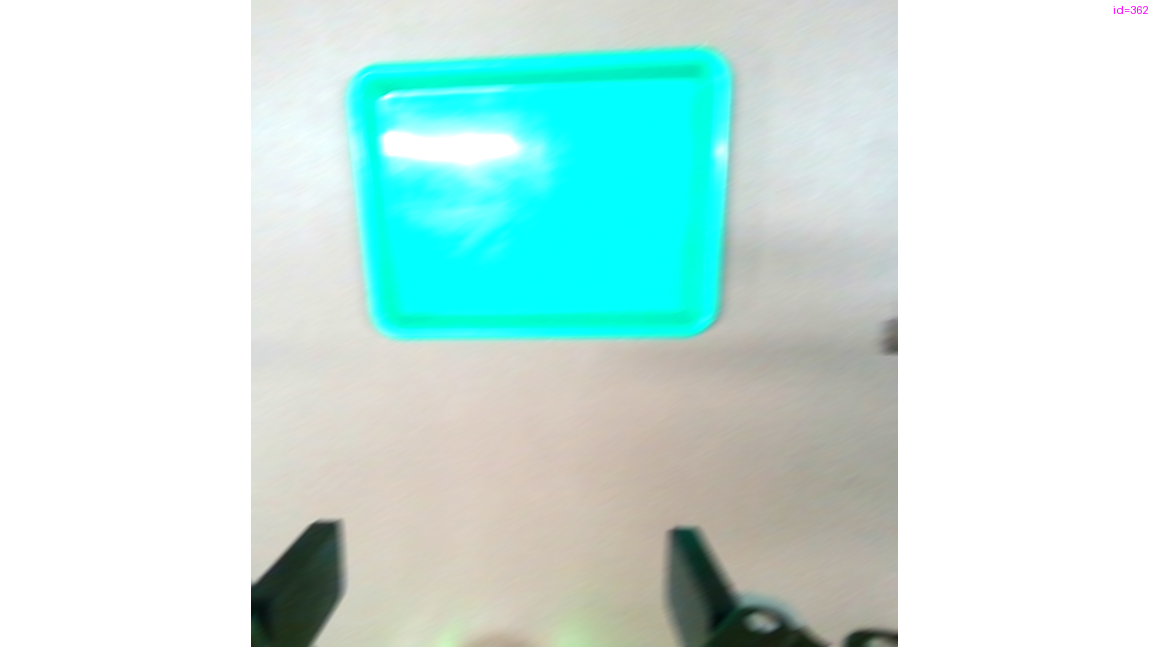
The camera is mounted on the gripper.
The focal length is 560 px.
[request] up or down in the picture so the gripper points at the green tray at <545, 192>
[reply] up
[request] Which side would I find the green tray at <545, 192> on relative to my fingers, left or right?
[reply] right
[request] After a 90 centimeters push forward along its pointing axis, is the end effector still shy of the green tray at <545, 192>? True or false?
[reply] false
